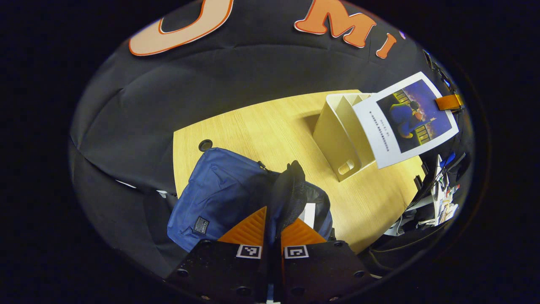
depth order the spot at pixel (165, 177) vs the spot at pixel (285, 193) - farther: the spot at pixel (165, 177)
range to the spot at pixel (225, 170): 310mm
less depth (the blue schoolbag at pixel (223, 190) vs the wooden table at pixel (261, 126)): the blue schoolbag
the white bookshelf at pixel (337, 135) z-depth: 338mm
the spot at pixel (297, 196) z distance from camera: 122mm
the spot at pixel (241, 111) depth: 536mm
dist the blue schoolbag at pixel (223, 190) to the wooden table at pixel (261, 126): 311mm
